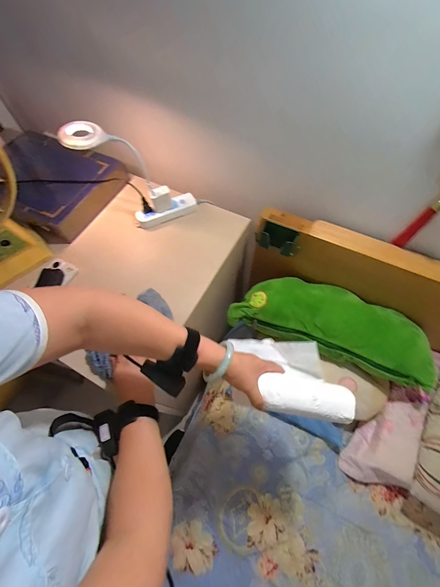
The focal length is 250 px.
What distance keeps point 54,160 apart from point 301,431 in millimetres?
1276

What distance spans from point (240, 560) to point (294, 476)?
23.3 centimetres

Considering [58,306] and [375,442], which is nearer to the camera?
[58,306]

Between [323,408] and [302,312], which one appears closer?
[323,408]

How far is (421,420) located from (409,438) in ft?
0.194

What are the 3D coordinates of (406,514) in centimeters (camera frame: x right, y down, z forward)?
(49.5, 58.7, 67.2)

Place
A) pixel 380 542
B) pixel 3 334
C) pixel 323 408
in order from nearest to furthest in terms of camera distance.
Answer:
pixel 3 334, pixel 323 408, pixel 380 542

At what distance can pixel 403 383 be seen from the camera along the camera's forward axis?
2.083 ft

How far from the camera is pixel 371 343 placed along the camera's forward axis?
0.621m

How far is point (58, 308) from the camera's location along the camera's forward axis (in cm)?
28.0

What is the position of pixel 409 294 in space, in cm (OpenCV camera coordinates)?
(77.9, 0.2, 104.0)

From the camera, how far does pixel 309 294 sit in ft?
2.217

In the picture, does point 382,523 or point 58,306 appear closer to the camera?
point 58,306

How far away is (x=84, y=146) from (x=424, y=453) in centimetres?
108.3

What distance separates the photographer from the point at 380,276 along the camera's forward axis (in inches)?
41.86

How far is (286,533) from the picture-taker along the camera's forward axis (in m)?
0.655

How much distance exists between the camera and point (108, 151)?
78.2cm

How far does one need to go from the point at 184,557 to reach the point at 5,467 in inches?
27.95

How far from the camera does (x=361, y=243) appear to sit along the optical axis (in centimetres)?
63.0

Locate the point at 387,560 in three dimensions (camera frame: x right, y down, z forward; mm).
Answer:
(412, 656, 622)

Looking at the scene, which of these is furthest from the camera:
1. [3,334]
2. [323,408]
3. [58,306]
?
[323,408]

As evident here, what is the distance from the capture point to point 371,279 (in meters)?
1.090

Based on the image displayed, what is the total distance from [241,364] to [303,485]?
1.871ft
